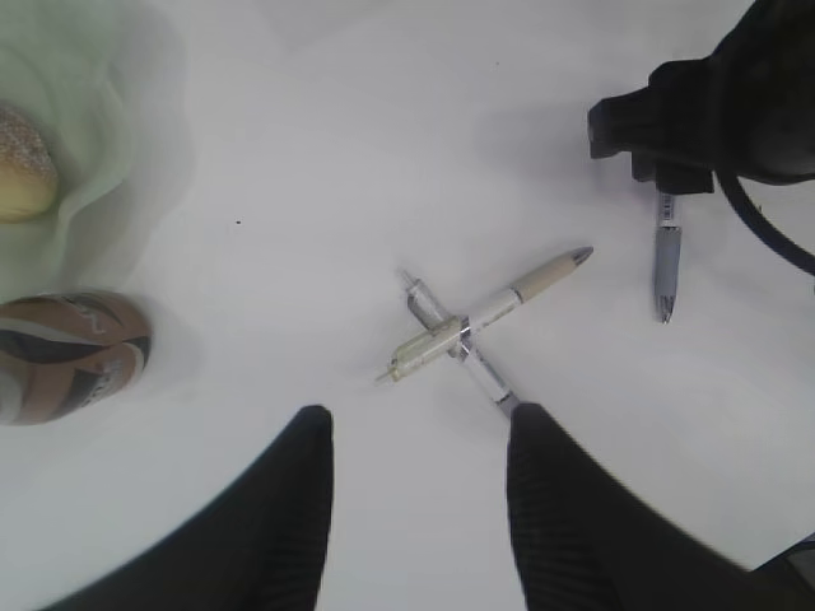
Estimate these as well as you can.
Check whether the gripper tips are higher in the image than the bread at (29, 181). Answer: No.
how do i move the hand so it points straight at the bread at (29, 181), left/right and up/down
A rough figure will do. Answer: Shift it 8 in to the left and 0 in up.
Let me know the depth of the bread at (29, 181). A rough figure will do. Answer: I'd say 12 in.
